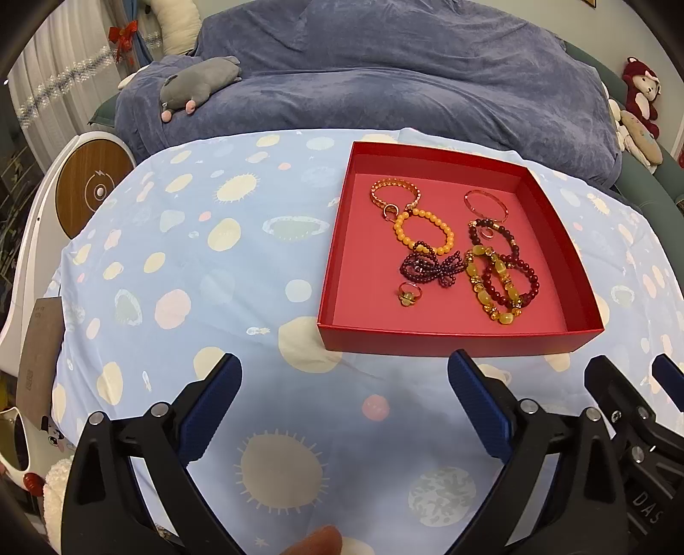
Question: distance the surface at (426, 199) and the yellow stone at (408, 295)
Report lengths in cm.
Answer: Best guess: 14.1 centimetres.

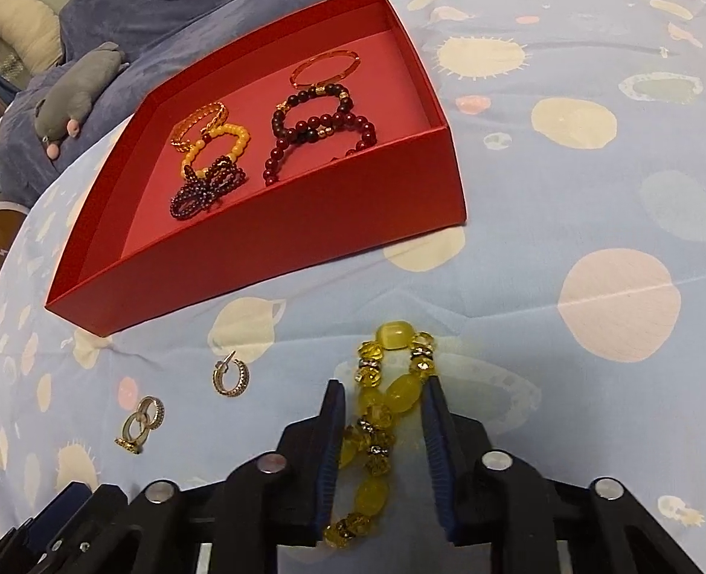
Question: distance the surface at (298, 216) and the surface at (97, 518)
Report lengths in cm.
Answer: Best guess: 15.7 centimetres.

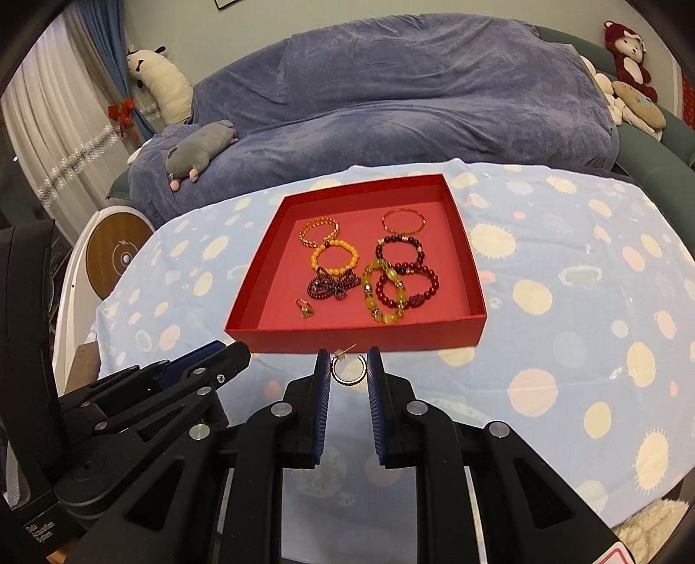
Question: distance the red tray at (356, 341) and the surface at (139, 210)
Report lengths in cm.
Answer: Best guess: 139.1 centimetres.

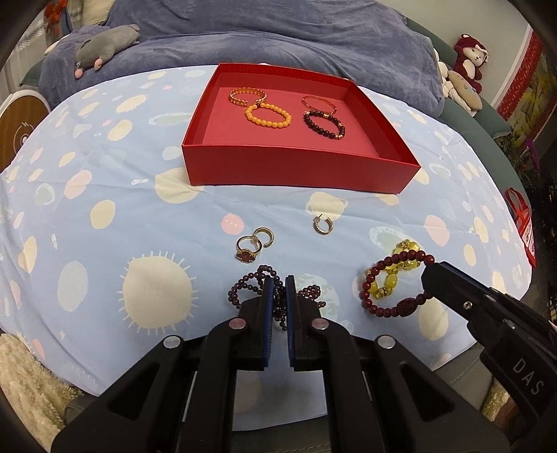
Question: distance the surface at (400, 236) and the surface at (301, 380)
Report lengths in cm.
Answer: Best guess: 17.0 centimetres.

